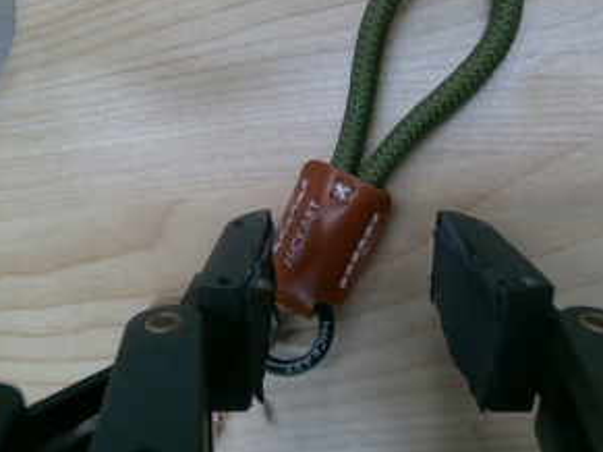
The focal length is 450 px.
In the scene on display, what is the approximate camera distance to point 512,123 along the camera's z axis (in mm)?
110

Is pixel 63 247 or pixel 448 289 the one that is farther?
pixel 63 247

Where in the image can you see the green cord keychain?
(463, 81)

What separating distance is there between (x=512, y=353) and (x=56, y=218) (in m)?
0.140

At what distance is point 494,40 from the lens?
0.339 feet

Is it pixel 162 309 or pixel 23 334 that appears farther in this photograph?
pixel 23 334

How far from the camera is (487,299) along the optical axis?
71mm

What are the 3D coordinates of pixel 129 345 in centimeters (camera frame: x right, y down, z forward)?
(-2.4, 1.7, 6.4)

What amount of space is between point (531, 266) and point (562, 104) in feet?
0.187

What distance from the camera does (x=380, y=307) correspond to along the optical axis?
123mm

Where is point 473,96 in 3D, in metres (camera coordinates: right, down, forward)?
(0.044, -0.033, 0.112)

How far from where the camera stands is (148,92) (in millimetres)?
137

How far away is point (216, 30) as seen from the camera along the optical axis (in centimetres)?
12.9

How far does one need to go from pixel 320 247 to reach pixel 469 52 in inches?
2.44

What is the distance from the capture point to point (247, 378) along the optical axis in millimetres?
75

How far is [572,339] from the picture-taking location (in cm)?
6.2

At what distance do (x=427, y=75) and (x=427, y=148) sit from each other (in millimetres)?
19
